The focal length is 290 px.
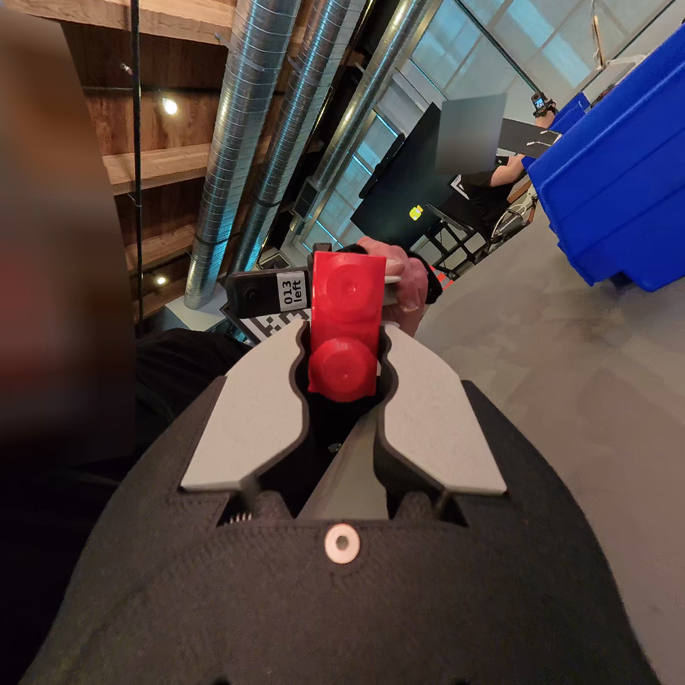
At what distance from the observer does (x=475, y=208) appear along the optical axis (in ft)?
6.770

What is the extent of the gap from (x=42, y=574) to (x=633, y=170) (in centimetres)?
48.9

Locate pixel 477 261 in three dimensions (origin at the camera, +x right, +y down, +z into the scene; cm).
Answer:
(90.1, -54.0, 191.3)

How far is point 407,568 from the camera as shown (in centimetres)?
4.7

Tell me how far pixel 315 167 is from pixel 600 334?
562.0cm

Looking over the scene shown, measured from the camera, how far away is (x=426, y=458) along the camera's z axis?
6.9cm

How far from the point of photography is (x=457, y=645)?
40 mm

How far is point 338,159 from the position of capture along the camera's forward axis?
4589 millimetres

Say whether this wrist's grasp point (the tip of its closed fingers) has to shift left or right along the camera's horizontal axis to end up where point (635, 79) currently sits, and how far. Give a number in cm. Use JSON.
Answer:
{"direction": "right", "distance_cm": 26.9}

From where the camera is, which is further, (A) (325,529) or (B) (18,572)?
(B) (18,572)

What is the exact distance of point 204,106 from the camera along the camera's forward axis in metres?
3.019

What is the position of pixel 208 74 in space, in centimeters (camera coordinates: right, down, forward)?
(-130.3, -260.0, 278.7)

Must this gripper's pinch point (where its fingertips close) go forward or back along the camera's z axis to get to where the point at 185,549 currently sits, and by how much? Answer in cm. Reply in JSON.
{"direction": "back", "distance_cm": 9.6}

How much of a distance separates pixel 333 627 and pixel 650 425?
0.164 metres

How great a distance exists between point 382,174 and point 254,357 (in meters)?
4.381

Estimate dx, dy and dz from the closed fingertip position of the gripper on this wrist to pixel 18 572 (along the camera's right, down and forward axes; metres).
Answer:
(-0.251, 0.184, 0.076)

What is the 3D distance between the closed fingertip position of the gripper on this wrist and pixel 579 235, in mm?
165

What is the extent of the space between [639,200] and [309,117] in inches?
155.77

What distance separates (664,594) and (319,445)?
1.256 ft

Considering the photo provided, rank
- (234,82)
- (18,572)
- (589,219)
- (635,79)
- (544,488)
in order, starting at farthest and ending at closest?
(234,82), (635,79), (18,572), (589,219), (544,488)

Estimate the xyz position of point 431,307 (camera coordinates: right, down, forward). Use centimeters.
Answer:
(21.1, -8.2, 67.8)

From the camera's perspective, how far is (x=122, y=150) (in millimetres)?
2691

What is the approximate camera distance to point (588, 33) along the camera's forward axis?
3.215 m

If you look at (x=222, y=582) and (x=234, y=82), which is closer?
(x=222, y=582)

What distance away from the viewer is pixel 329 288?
11.6 centimetres

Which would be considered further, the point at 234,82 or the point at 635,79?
the point at 234,82

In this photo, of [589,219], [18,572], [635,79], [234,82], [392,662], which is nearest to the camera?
[392,662]
